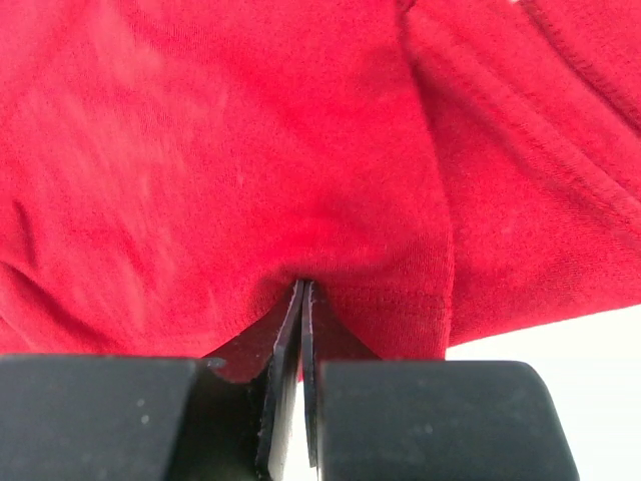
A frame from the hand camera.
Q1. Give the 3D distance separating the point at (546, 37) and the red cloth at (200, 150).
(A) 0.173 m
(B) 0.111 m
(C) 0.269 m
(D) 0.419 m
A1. B

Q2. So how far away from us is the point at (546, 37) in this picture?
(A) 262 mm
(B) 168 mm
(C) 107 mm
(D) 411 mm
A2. C

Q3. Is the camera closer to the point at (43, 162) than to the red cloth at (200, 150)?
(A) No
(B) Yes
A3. A

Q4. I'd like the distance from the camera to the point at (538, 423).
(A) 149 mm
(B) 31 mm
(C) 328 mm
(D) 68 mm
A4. B

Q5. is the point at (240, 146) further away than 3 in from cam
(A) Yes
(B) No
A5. A

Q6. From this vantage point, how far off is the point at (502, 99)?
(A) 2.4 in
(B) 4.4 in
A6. B

